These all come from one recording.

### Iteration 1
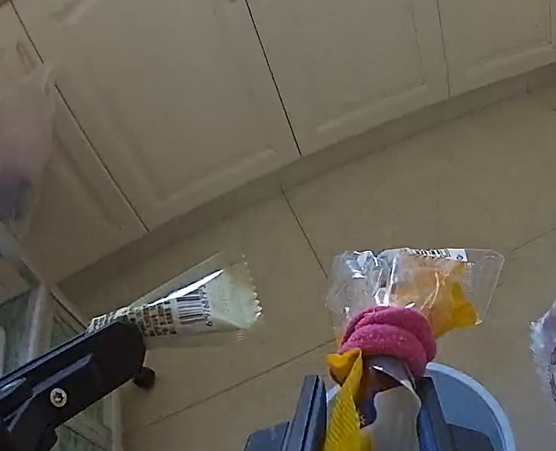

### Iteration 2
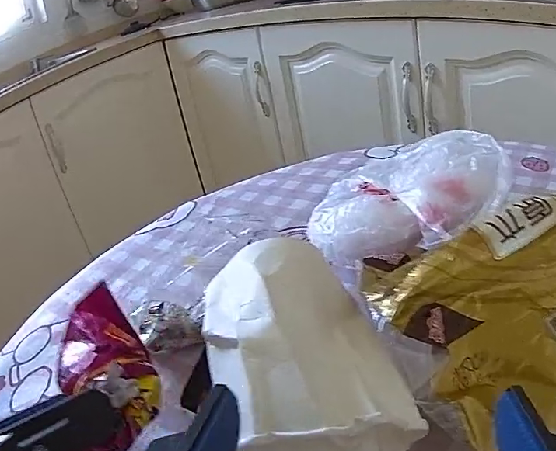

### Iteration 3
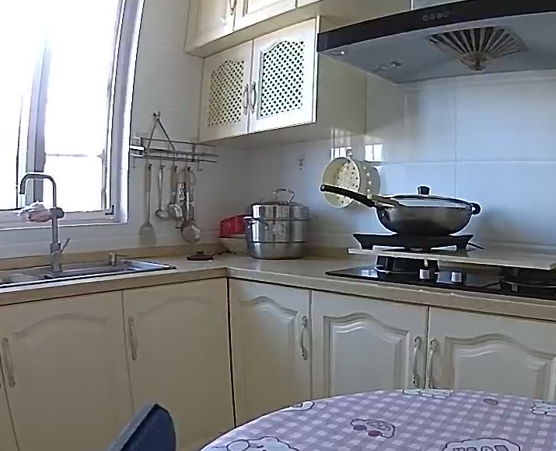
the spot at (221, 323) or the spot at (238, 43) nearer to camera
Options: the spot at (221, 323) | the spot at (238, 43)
the spot at (221, 323)
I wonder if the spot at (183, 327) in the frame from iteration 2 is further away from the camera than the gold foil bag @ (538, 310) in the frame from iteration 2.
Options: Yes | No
Yes
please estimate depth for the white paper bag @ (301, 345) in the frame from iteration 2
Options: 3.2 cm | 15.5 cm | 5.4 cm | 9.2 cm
15.5 cm
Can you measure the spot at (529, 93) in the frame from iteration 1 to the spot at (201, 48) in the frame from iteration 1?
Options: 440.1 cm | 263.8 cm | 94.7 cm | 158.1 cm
94.7 cm
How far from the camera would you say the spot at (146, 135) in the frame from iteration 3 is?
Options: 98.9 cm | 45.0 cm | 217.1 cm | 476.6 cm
217.1 cm
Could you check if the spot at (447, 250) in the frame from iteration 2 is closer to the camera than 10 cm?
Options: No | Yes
No
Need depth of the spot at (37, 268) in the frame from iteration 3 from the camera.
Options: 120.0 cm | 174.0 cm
174.0 cm
